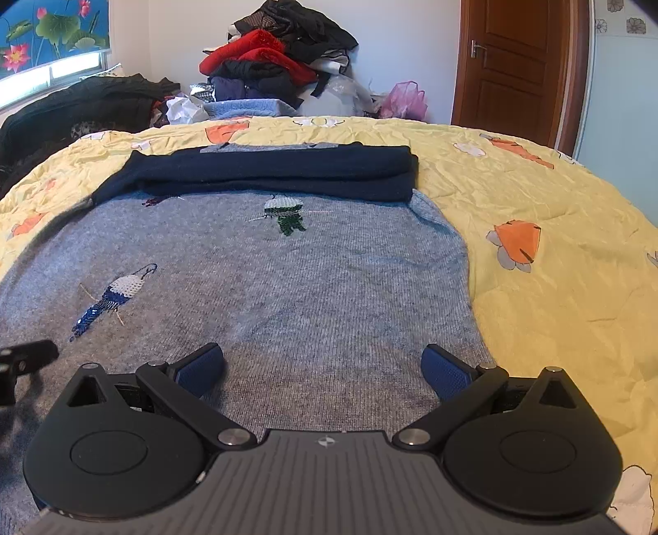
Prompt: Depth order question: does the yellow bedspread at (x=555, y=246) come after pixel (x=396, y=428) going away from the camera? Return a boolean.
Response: true

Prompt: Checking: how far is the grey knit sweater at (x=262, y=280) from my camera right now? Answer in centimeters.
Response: 19.4

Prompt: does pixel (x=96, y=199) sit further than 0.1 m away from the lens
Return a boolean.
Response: true

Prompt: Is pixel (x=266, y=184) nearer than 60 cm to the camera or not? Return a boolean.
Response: true

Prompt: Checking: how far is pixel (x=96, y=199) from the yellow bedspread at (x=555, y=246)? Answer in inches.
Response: 20.2

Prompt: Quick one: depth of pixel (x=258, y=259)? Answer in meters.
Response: 0.211

